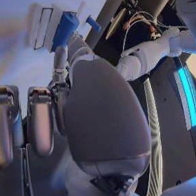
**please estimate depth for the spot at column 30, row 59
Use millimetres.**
It's 122 millimetres away.

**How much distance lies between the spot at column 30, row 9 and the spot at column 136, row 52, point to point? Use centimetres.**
The distance is about 40.3 centimetres.

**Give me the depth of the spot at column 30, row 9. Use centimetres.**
Close to 6.3 centimetres.

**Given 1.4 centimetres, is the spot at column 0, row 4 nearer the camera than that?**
No

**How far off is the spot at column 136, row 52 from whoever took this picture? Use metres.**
Roughly 0.374 metres from the viewpoint.

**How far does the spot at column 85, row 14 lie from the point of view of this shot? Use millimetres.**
Depth: 189 millimetres.

